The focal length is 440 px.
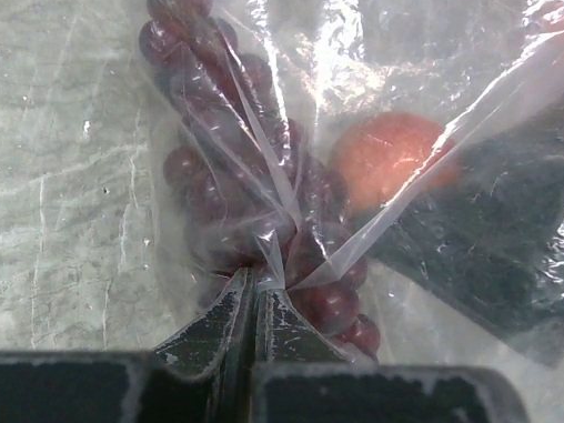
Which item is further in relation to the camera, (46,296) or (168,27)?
(168,27)

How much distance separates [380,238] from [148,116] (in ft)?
0.353

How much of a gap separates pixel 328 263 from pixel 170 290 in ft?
0.209

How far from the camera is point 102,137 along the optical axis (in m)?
0.171

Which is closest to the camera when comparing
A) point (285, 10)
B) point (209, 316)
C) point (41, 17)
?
point (209, 316)

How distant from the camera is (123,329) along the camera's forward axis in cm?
15.9

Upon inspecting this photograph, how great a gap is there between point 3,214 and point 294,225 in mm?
101

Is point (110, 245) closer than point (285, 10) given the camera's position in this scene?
Yes

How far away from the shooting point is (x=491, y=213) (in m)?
0.148

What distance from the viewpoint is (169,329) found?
16.7 cm

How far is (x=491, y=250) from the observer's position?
149 mm

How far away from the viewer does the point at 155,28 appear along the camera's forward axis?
18.6 cm

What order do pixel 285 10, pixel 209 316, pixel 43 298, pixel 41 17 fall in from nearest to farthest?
pixel 209 316, pixel 43 298, pixel 41 17, pixel 285 10

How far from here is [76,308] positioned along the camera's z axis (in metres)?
0.152

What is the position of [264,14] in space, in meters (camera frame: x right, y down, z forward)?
(-0.009, -0.101, 0.227)

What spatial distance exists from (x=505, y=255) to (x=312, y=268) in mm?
66

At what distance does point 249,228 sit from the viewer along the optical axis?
151mm

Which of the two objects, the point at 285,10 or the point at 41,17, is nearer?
the point at 41,17

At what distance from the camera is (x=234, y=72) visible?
0.178m

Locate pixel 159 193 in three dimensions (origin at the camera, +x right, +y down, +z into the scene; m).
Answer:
(-0.050, -0.007, 0.176)

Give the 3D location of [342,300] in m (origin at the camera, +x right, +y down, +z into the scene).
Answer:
(0.021, 0.032, 0.153)

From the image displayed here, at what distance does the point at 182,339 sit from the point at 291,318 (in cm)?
2.7

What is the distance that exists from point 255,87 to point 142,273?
0.088 m
